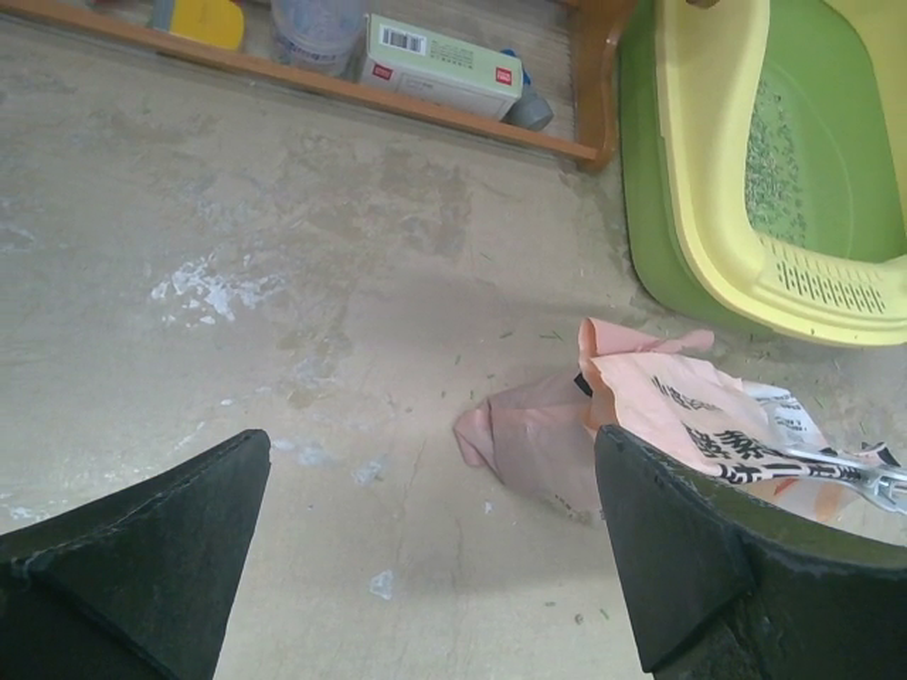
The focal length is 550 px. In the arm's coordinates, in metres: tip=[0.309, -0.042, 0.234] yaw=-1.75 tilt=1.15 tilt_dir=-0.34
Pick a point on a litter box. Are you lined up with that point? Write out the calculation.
Litter box: at (754, 261)
Going straight down, the gripper lands at: (318, 478)
Offset right in the image: about 0.264 m
Offset up in the image: about 0.144 m
Image right, in the arm's axes = (cos(yaw), sin(yaw)) = (cos(-1.75), sin(-1.75)) = (-0.178, -0.984)
Image up, in the arm's axes = (-sin(yaw), cos(yaw)) = (0.984, -0.178)
Move = offset right * image right + offset up * image up = 0.264 * (-0.178, -0.984) + 0.144 * (0.984, -0.178) = (0.095, -0.285) m
Goal = tip + move = (0.309, -0.042) + (0.095, -0.285) = (0.404, -0.327) m
Distance to move = sqrt(0.095^2 + (-0.285)^2) = 0.300 m
Lined up (within 0.02 m)? 0.300 >= 0.02, so no
